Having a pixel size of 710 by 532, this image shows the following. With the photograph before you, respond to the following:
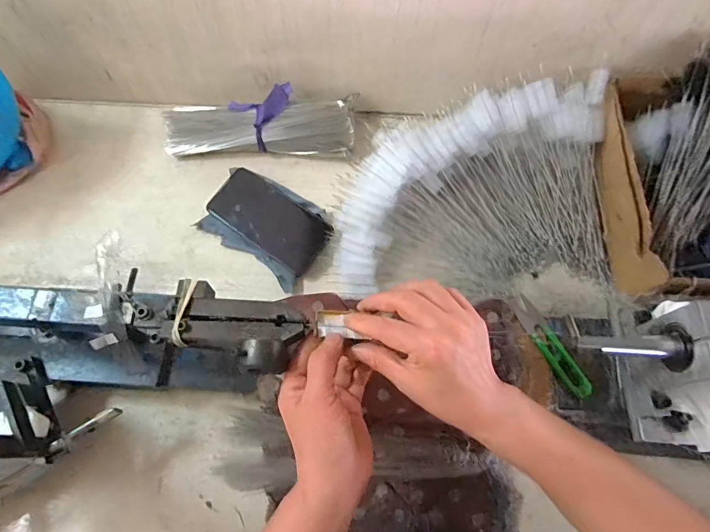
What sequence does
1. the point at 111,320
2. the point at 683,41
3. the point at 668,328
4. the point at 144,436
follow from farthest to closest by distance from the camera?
the point at 683,41 → the point at 144,436 → the point at 668,328 → the point at 111,320

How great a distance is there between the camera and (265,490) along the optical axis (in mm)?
449

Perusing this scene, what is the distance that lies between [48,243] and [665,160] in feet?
2.584

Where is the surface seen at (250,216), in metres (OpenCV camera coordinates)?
(-0.137, -0.065, 0.563)

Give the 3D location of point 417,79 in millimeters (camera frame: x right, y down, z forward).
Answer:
(84, -253, 594)

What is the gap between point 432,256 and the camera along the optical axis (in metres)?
0.549

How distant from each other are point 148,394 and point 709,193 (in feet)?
2.267

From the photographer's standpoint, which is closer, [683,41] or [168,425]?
[168,425]

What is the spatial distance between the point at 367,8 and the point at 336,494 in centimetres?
50.3

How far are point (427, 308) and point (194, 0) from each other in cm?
44.8

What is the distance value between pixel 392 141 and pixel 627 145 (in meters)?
0.275

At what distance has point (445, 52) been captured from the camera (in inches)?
21.73

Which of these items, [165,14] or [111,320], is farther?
[165,14]

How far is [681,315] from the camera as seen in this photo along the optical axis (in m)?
0.379

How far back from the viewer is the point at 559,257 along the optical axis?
0.561 metres

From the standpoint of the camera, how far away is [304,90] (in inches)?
24.11

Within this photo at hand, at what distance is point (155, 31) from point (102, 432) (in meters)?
0.482

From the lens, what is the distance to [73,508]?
441 millimetres

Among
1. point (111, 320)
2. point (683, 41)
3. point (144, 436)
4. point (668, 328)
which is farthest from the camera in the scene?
point (683, 41)

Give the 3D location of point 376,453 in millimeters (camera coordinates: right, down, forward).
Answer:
(22, 198, 461)

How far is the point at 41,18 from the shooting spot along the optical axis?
1.712 ft

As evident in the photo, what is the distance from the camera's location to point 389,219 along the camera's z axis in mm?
527

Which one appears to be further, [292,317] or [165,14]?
[165,14]
